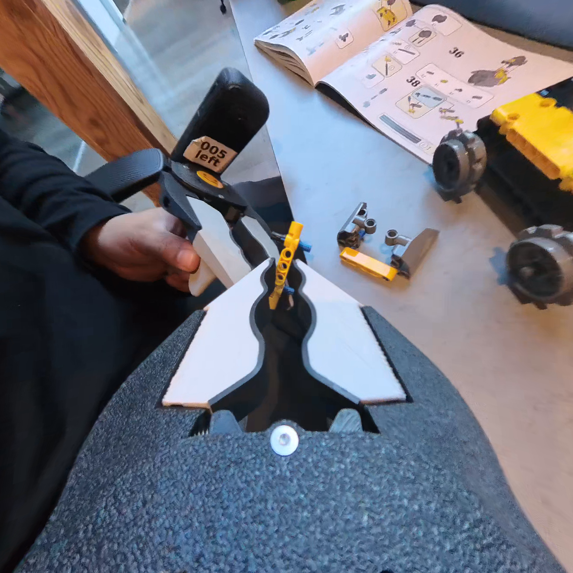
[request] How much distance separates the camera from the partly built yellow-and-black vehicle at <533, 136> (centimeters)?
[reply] 12.6 cm
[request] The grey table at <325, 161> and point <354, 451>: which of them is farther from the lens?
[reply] the grey table at <325, 161>
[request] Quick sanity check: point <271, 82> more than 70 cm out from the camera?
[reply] no
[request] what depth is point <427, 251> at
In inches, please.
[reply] 6.3 in
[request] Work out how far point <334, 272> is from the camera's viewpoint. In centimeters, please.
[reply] 17.4 cm
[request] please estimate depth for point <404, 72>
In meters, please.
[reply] 0.223 m
